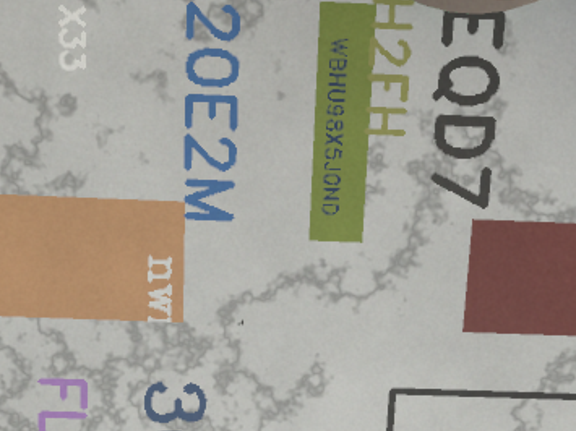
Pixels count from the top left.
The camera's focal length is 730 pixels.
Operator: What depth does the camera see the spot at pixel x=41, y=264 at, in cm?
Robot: The spot at pixel x=41, y=264 has a depth from the camera of 20.8 centimeters.
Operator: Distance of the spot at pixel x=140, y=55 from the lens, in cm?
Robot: Relative to the camera, the spot at pixel x=140, y=55 sits at a depth of 20.0 centimeters.
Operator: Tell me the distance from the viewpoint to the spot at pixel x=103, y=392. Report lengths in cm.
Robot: Along the camera's viewing axis, the spot at pixel x=103, y=392 is 21.3 centimeters out.
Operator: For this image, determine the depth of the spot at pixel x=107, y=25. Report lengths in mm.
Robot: Measured from the camera, the spot at pixel x=107, y=25 is 199 millimeters away.
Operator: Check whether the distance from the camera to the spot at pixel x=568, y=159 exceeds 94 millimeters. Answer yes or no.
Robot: yes
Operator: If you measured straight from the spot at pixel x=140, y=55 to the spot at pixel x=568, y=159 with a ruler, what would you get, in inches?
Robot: The actual distance between the spot at pixel x=140, y=55 and the spot at pixel x=568, y=159 is close to 4.8 inches.
